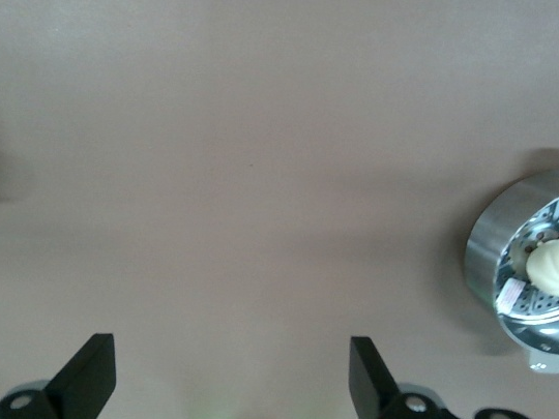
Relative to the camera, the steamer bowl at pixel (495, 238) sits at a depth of 51 centimetres.
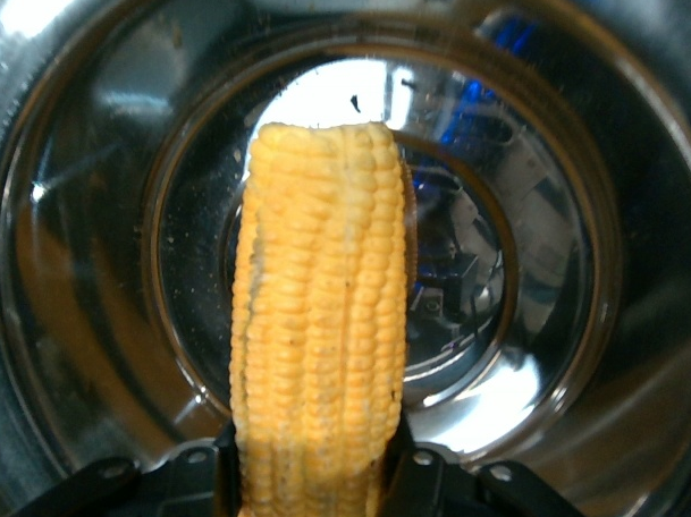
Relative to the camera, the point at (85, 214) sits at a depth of 18 centimetres.
